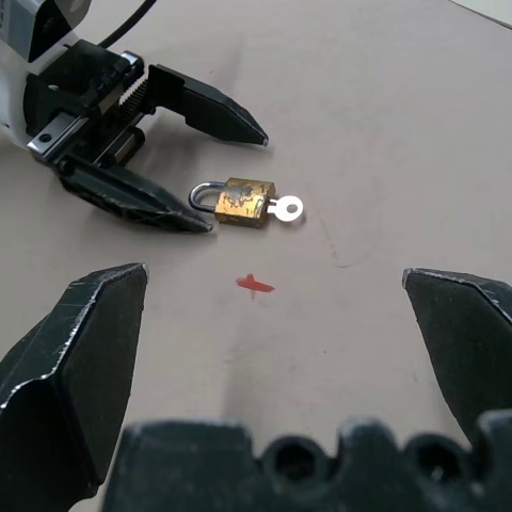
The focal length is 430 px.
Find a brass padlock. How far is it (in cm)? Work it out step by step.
Position in the image: (246, 202)
Opposite edges: (189, 196), (302, 209)
Size in the image = √((302 − 189)² + (209 − 196)²) = 114 px
Physical size ≈ 5.7 cm
Depth = focal length × physical size ÷ size in the image = 430 × 5.7 ÷ 114 = 21.5 cm
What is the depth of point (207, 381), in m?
0.154
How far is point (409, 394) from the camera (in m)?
0.138
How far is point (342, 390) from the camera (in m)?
0.143
